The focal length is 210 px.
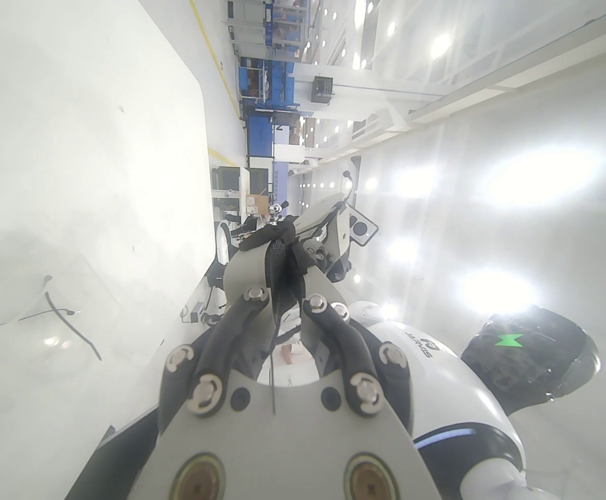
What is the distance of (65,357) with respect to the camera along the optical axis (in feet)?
0.746

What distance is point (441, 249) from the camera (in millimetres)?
4062

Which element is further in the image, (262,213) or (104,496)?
(262,213)

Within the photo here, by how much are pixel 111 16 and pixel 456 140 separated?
5048mm

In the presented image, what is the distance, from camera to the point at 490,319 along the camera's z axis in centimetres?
54.8

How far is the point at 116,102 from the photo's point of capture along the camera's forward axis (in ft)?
0.989

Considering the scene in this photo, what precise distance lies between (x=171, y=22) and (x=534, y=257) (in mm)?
4921

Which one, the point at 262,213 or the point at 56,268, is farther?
the point at 262,213

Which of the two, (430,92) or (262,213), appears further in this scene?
(430,92)

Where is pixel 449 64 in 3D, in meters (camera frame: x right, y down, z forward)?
(2.722, -3.173, 3.647)

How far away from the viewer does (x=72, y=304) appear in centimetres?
23.5

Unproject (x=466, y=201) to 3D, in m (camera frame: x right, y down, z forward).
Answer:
(3.030, -0.815, 3.665)

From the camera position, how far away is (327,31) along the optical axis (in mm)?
4530

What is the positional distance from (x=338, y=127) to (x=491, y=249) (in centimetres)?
489.3

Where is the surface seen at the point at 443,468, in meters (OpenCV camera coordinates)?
(0.239, 0.344, 0.331)

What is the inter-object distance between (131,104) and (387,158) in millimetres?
6092

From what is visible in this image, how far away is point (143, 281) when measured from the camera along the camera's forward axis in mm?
369

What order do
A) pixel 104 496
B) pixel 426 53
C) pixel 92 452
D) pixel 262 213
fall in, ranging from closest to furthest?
pixel 92 452 → pixel 104 496 → pixel 262 213 → pixel 426 53

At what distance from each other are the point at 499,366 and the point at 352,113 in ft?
18.774

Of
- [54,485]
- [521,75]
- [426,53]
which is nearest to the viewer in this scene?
[54,485]

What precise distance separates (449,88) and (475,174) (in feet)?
5.436

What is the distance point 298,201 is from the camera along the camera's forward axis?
6610mm

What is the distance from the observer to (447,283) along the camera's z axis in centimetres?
396.4
